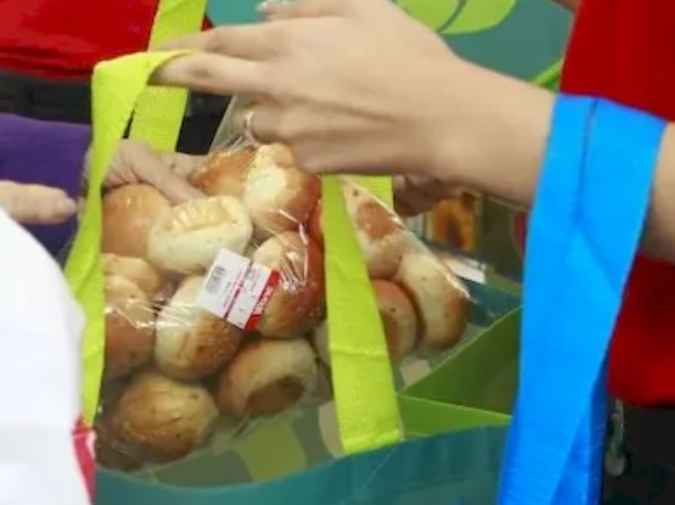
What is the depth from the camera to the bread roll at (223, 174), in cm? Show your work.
Opposite edges: (192, 183), (255, 148)
Actual size across the view ≈ 4.4 cm
Size in the image = sqrt((255 - 192)^2 + (183 - 148)^2) = 72 px
Focal length ≈ 1500 px
Distance from the camera = focal length * actual size / size in the image = 1500 * 4.4 / 72 = 91.7 cm
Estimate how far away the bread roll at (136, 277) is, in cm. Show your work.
Opposite edges: (102, 259), (167, 286)
Actual size across the view ≈ 4.1 cm
Size in the image = sqrt((167 - 102)^2 + (286 - 259)^2) = 70 px
Distance from the camera = focal length * actual size / size in the image = 1500 * 4.1 / 70 = 87.9 cm
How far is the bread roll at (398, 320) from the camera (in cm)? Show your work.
Opposite edges: (381, 278), (402, 360)
Actual size across the view ≈ 5.3 cm
Size in the image = sqrt((402 - 381)^2 + (360 - 278)^2) = 85 px
Distance from the camera = focal length * actual size / size in the image = 1500 * 5.3 / 85 = 93.5 cm
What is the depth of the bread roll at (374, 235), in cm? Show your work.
Opposite edges: (356, 182), (388, 278)
Actual size across the view ≈ 6.5 cm
Size in the image = sqrt((388 - 356)^2 + (278 - 182)^2) = 101 px
Distance from the camera = focal length * actual size / size in the image = 1500 * 6.5 / 101 = 96.5 cm
